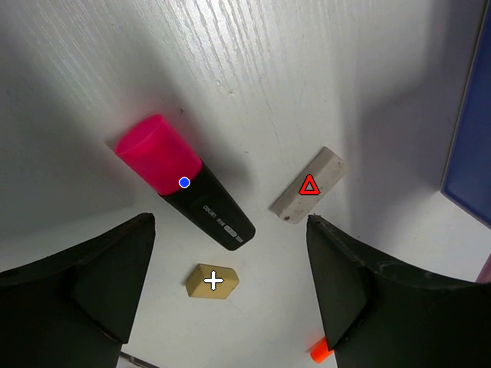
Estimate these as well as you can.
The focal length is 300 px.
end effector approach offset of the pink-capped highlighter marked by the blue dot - 0.012 m
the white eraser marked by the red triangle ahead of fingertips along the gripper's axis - 0.040 m
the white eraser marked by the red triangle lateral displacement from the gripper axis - right: 0.049 m
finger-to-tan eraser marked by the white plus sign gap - 0.079 m
